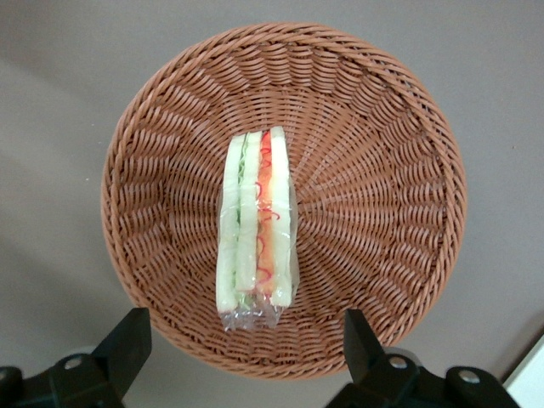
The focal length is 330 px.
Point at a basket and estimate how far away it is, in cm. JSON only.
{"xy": [383, 169], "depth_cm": 29.5}
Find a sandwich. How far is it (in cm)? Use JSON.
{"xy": [256, 223], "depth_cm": 22.5}
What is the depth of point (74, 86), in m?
0.304
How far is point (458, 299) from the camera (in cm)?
32.8
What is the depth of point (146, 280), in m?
0.290
